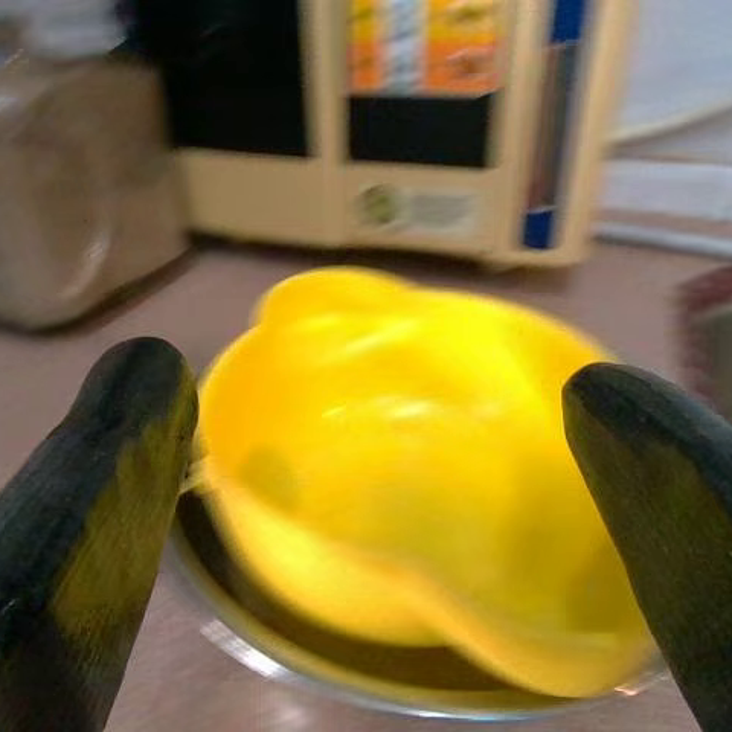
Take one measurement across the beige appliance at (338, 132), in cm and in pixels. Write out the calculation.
Physical span ~ 20.9 cm
Endpoints: (174, 132), (604, 132)
Span in the image = 604 - 174 = 430 px
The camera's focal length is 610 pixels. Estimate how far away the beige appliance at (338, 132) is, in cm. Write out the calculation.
Depth = focal length * physical span / span in the image = 610 * 20.9 / 430 = 29.6 cm
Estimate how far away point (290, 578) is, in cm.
13.1
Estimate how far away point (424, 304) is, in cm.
19.4
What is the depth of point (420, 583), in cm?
10.9
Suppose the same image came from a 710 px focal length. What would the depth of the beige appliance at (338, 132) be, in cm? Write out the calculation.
Depth = focal length * physical span / span in the image = 710 * 20.9 / 430 = 34.5 cm
